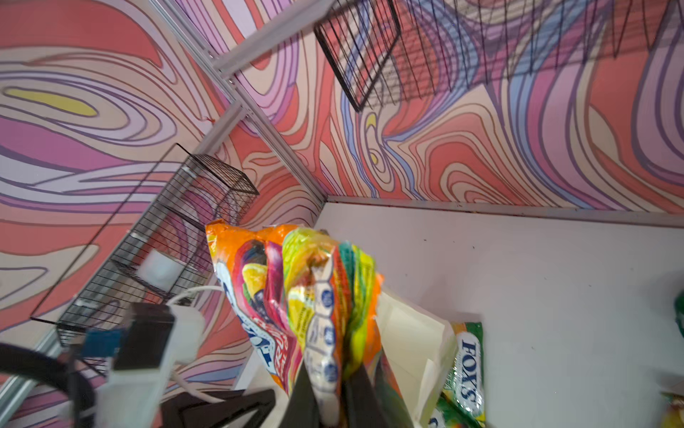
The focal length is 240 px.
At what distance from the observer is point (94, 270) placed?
0.448 metres

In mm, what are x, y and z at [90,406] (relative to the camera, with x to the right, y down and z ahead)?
(-135, 103, 136)

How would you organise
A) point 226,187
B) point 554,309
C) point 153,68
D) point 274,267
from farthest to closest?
point 226,187 > point 153,68 > point 554,309 > point 274,267

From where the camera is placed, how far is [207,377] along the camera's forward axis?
0.625 m

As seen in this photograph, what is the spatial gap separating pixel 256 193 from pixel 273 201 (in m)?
0.200

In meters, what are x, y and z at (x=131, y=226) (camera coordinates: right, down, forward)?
(-0.383, 0.024, 0.466)

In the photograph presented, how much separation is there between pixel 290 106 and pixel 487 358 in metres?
0.614

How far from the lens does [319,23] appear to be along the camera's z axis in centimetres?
37.8

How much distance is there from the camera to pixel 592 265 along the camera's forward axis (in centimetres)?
37.4

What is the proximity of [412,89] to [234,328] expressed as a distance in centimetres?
69.9

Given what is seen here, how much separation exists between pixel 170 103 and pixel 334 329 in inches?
24.35

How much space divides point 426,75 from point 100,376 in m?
0.493

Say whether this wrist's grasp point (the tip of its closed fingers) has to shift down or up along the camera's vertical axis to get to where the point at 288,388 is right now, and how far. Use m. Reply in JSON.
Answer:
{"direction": "down", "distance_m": 0.018}

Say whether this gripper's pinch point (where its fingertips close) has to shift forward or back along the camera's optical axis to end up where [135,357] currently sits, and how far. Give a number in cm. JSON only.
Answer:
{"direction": "forward", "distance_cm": 5.2}

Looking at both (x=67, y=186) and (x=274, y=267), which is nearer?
(x=274, y=267)

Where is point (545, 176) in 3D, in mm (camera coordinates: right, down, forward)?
(390, -61, 426)

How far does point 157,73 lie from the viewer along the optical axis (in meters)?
0.496

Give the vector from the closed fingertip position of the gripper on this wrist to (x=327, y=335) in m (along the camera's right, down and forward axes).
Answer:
(0.001, -0.018, -0.027)

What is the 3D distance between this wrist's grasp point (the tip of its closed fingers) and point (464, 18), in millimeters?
406

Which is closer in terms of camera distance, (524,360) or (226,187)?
(524,360)

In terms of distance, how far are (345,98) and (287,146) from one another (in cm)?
27.5

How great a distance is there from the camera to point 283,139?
706 millimetres

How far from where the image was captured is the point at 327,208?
0.795m

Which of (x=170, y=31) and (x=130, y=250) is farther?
(x=170, y=31)

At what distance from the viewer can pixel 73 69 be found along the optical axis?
40.9 cm

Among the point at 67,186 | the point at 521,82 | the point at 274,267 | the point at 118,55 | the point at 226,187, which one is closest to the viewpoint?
the point at 274,267

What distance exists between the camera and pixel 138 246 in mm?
477
